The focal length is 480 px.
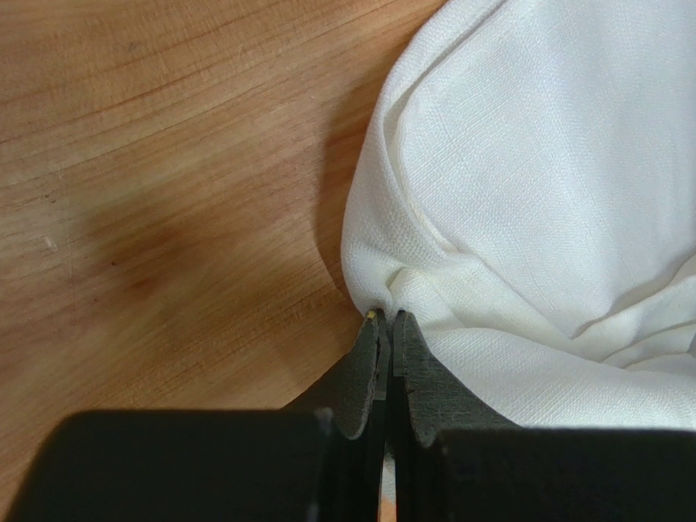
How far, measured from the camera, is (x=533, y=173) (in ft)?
0.528

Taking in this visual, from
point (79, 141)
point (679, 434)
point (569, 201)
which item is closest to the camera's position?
point (679, 434)

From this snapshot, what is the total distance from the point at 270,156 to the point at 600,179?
0.124 m

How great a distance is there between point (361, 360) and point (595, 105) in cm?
13.0

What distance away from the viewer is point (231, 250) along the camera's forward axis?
13.2 centimetres

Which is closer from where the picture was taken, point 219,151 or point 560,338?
point 219,151

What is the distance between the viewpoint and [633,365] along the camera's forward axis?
19.5cm

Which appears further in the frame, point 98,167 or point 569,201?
point 569,201

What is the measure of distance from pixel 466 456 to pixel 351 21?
12.2 cm

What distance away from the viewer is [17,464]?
0.420ft

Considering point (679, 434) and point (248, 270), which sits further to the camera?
point (248, 270)

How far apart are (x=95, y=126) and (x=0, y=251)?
0.115 ft

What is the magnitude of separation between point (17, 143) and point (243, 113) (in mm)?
49

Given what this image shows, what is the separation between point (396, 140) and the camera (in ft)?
0.450

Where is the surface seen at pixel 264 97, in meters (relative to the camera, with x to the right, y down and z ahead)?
(-0.021, -0.042, 0.124)

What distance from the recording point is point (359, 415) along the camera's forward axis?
0.073 m

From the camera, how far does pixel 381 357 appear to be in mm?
105

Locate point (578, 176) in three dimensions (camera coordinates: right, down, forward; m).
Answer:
(0.085, -0.031, 0.168)

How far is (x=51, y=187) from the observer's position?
0.114 m

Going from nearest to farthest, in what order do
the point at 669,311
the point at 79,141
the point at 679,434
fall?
the point at 679,434 < the point at 79,141 < the point at 669,311

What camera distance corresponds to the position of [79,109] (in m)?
0.111

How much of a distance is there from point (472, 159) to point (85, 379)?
0.414 feet

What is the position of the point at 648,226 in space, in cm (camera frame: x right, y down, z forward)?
(12.5, -1.5, 18.7)
